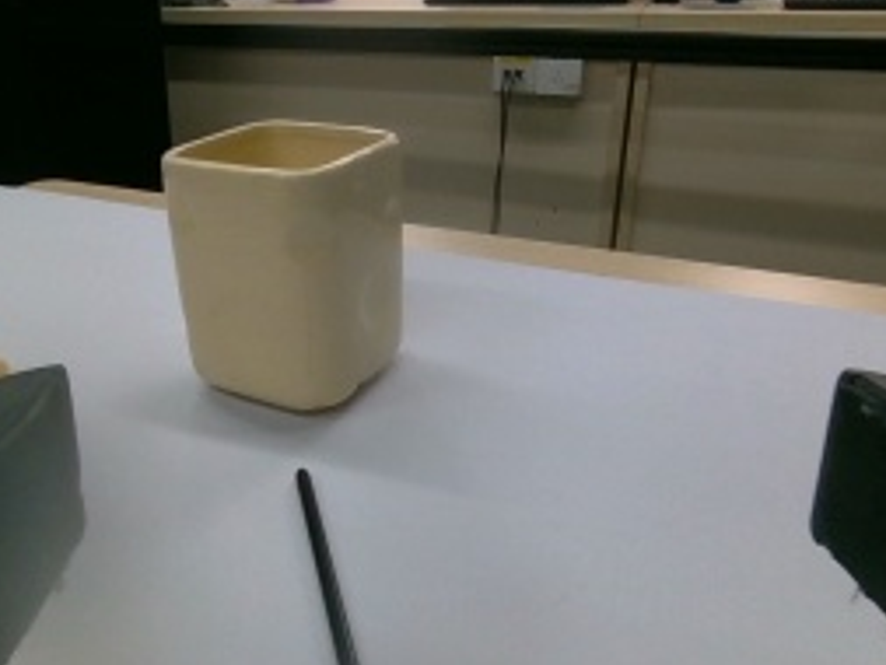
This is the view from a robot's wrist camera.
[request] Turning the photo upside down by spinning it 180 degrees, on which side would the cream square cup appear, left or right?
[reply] right
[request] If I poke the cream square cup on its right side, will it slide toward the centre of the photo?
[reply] no
